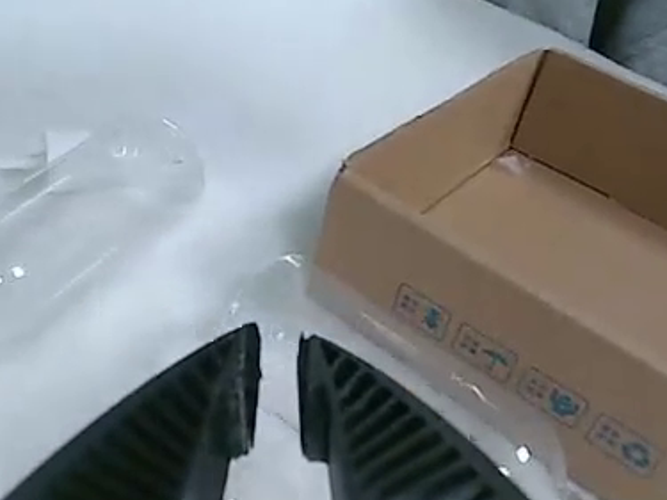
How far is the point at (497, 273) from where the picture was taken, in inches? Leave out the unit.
8.6
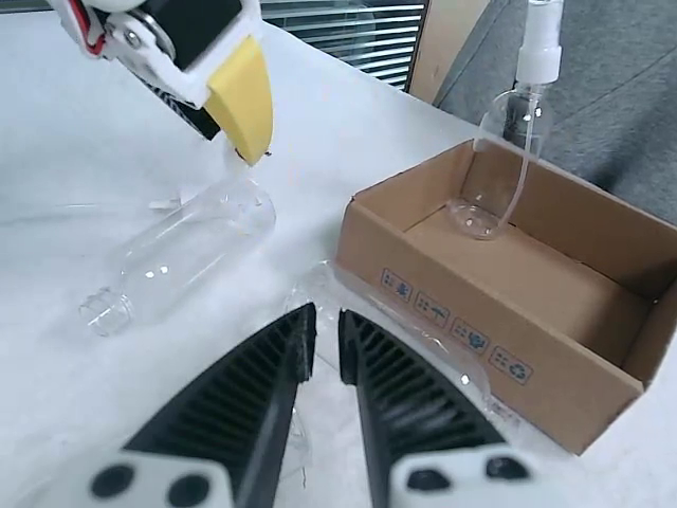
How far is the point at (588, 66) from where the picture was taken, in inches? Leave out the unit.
14.9
